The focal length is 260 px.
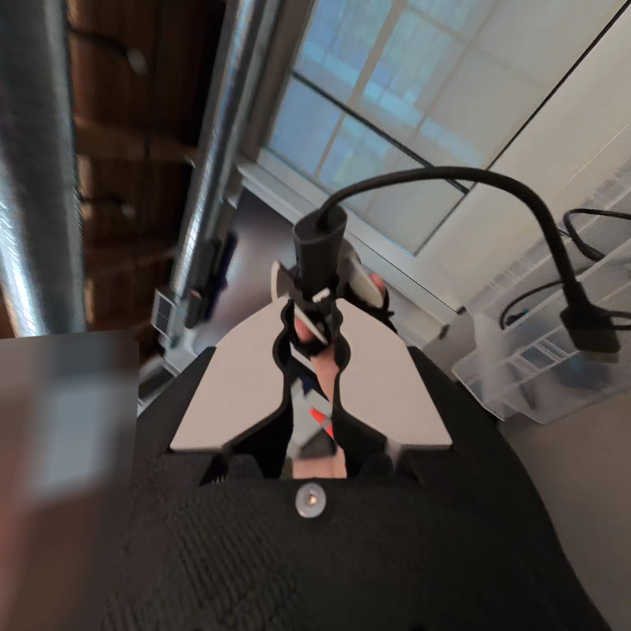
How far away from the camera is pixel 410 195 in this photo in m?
2.546

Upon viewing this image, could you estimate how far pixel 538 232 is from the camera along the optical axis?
7.186 ft

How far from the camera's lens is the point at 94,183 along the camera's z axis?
2.380 meters

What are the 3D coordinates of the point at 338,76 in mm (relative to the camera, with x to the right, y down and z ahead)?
(206, -2183, 2420)

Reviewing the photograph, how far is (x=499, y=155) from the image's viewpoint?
215.9 centimetres

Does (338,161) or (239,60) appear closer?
(239,60)

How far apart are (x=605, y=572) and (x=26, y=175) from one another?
2.351m

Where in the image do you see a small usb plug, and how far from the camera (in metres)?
[320,295], 0.228 metres

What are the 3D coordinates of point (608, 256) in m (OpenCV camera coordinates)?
(0.192, -0.039, 0.173)

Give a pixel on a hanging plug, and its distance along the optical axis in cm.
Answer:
[594, 329], 13.6 cm

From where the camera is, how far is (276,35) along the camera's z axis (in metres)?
2.394

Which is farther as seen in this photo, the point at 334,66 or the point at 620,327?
the point at 334,66

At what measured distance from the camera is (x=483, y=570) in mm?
42

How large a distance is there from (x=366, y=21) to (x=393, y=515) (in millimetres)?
3279

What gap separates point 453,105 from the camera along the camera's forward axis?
7.103ft

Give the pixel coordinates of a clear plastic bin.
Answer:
(546,368)

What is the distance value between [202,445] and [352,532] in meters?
0.039

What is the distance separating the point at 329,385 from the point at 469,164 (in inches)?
108.47

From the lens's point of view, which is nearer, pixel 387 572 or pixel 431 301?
pixel 387 572

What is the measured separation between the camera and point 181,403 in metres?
0.074
